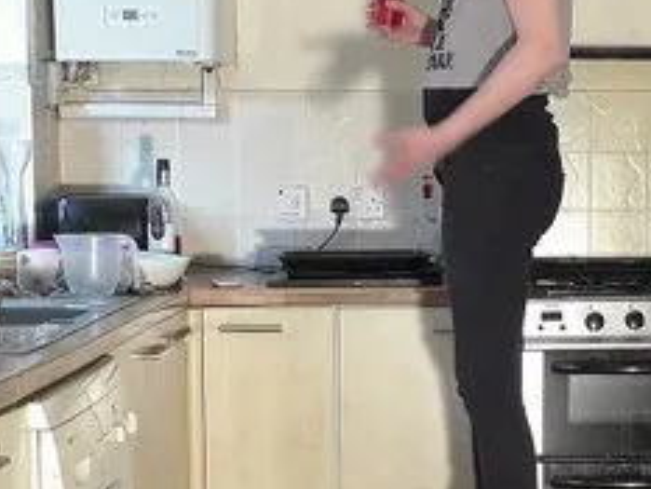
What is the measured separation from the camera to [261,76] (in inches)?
170

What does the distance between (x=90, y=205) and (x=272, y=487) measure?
0.84 meters

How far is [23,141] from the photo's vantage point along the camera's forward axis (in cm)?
402

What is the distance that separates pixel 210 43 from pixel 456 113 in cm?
123

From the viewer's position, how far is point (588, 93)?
4.25 metres

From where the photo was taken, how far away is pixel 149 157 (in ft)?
14.1

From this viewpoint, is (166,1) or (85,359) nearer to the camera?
(85,359)

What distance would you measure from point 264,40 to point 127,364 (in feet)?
4.85

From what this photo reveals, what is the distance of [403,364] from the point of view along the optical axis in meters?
3.70

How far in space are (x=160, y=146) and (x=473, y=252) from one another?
5.11ft

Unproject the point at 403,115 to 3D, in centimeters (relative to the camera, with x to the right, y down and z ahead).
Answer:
(21, -34, 426)

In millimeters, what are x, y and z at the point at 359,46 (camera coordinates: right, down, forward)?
(91, -517, 4279)

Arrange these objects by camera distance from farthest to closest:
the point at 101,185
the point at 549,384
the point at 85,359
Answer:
1. the point at 101,185
2. the point at 549,384
3. the point at 85,359

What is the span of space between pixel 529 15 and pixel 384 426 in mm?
1225

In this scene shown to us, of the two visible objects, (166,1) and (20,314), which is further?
(166,1)

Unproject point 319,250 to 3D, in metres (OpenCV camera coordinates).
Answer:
(-0.01, 0.02, 4.26)

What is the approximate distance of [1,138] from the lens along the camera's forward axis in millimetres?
4010

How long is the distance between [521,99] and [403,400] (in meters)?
1.07

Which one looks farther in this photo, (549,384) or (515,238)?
(549,384)

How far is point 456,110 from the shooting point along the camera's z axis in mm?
2894

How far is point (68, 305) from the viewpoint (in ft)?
10.1

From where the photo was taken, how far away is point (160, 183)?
4319mm

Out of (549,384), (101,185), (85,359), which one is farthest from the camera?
(101,185)
